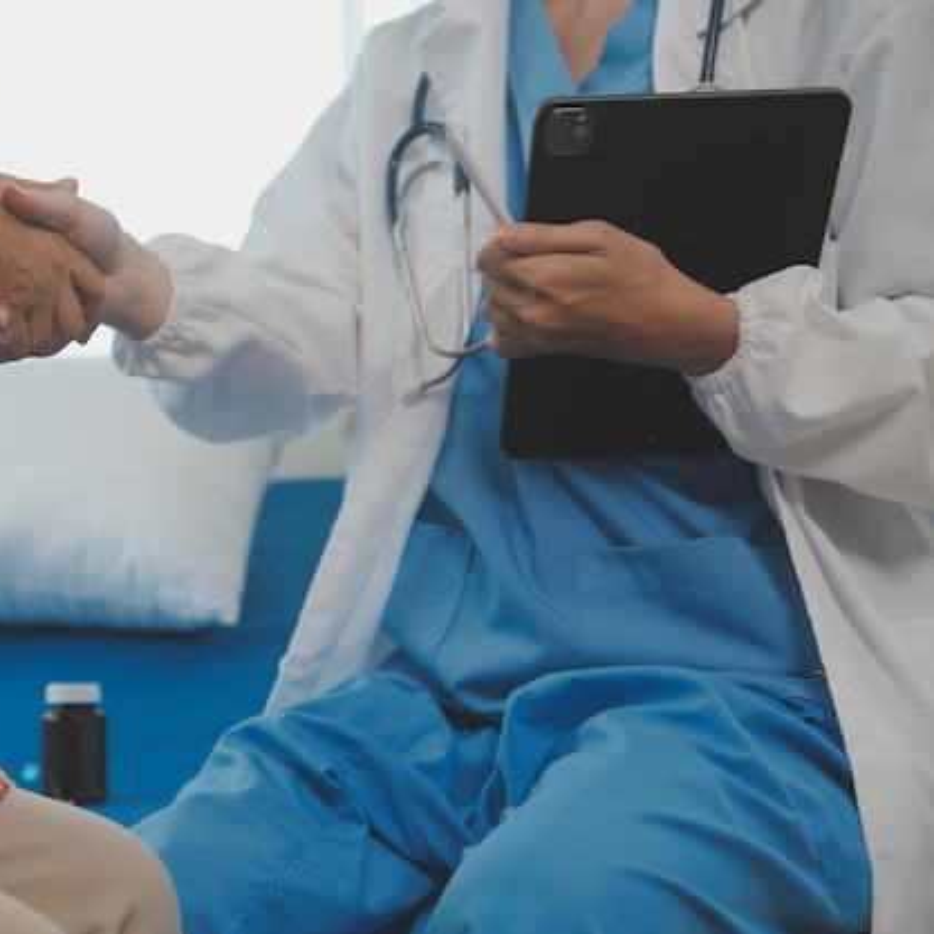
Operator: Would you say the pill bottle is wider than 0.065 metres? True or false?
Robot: False.
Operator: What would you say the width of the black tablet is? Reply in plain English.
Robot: About 0.17 metres across.
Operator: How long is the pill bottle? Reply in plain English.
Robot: Approximately 0.08 metres.
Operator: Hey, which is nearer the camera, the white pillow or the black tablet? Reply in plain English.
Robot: It looks like the black tablet is nearer.
